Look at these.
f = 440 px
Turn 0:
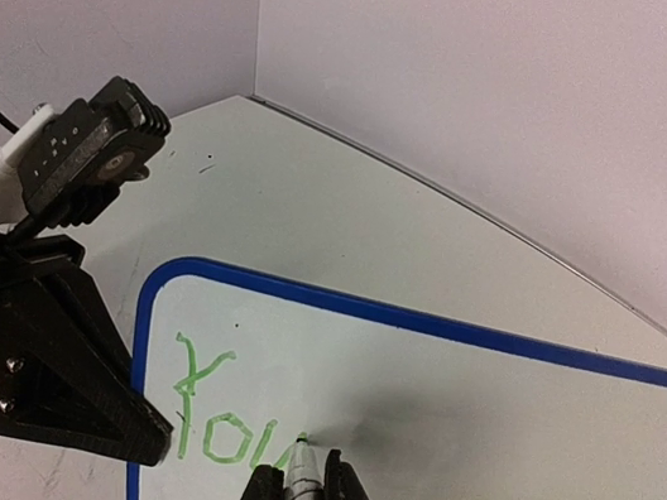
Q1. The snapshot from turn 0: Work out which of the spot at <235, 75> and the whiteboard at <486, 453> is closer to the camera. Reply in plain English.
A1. The whiteboard at <486, 453> is closest.

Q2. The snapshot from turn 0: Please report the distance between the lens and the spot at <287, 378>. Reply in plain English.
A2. 13 cm, roughly.

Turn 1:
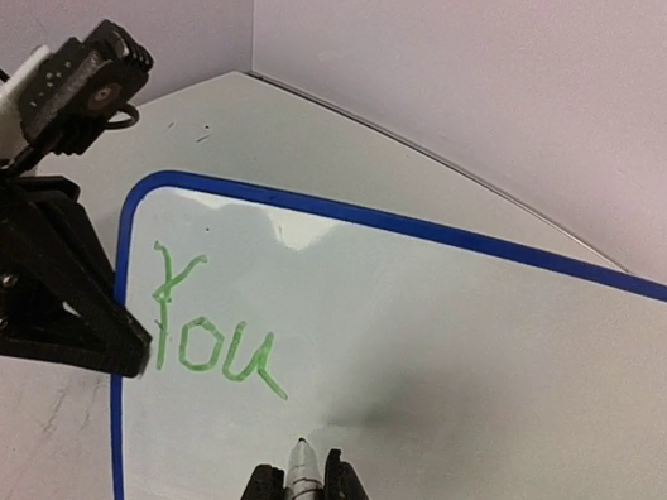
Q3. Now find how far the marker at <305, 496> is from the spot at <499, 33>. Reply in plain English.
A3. Straight line: 52 cm.

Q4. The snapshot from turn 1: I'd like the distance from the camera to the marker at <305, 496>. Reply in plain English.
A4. Roughly 8 cm from the viewpoint.

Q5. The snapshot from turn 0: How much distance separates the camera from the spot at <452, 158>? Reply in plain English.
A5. The depth is 56 cm.

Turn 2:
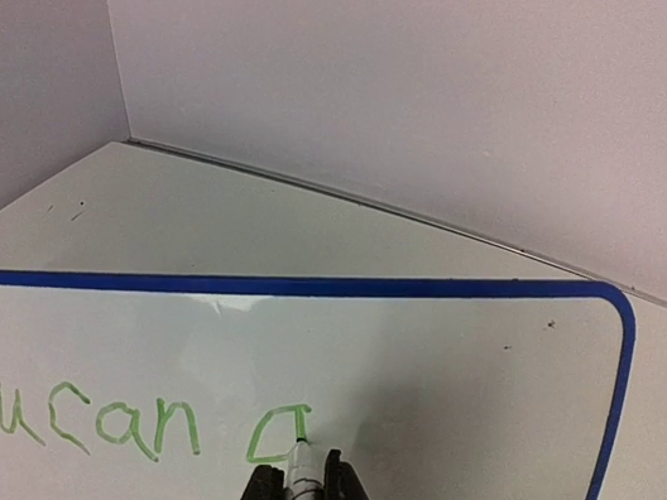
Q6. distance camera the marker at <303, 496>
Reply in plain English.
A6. It's 8 cm away.

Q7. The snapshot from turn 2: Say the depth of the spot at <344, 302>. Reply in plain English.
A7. About 13 cm from the camera.

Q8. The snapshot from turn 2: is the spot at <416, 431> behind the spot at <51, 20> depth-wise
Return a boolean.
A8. false

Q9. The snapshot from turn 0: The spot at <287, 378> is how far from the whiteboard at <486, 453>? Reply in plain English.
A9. Estimated: 7 cm.

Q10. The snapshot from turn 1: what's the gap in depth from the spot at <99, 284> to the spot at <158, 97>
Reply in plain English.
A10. Approximately 45 cm.

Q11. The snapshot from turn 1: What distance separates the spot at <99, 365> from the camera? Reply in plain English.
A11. The camera is 15 cm from the spot at <99, 365>.

